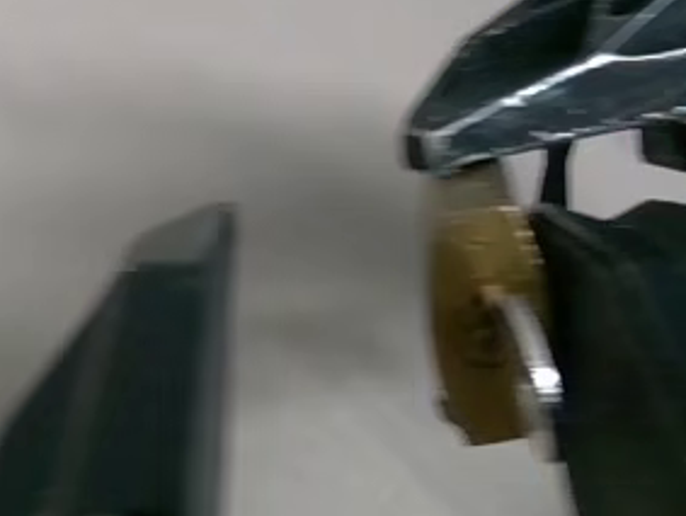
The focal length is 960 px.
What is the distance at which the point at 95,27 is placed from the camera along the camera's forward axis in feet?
0.86

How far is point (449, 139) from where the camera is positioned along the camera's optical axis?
0.288 feet

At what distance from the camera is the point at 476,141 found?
0.290ft

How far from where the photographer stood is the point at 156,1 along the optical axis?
0.29 meters

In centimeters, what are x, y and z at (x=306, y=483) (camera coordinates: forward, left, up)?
(24.5, 0.9, -5.6)

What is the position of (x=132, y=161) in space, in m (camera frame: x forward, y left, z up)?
(0.249, 0.056, 0.026)

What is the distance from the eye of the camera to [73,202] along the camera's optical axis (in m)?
0.23

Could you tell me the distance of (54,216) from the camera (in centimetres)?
22.0

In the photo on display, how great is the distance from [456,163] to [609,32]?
0.02 m

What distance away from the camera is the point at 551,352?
98 mm

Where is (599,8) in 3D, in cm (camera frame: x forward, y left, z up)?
(9.5, -2.6, 2.5)

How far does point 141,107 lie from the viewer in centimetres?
26.1

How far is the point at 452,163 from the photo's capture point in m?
0.09
